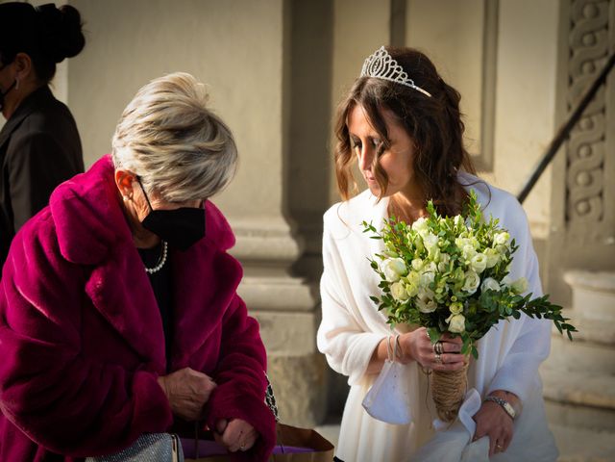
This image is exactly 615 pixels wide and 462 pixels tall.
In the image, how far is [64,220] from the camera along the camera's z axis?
2.12 meters

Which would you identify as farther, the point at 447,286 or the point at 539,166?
the point at 539,166

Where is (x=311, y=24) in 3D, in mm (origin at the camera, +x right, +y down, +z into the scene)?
(24, -1128, 4914)

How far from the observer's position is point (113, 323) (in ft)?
7.06

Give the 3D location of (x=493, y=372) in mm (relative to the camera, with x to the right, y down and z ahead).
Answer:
(556, 421, 2688)

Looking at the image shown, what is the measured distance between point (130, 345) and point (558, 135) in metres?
3.33

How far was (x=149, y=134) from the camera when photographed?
6.95ft

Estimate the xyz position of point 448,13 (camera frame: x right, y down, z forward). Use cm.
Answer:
(80, -123, 511)

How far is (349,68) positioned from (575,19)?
127 centimetres

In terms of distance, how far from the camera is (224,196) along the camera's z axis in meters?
4.70

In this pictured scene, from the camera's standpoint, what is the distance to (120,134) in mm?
2176

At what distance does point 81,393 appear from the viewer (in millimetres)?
2090

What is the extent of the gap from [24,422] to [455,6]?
380 centimetres

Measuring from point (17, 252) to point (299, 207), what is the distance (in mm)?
2945

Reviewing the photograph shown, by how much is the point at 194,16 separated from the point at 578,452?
2820 millimetres

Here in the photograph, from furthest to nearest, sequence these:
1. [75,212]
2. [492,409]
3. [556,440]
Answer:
1. [556,440]
2. [492,409]
3. [75,212]

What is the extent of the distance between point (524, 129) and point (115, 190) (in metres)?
3.38

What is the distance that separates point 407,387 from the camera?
8.93ft

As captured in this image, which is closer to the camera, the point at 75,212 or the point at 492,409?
the point at 75,212

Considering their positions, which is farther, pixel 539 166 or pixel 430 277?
pixel 539 166

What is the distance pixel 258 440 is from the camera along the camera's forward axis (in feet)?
7.43

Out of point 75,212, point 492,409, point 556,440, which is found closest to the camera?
point 75,212

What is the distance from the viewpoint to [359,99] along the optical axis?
269cm
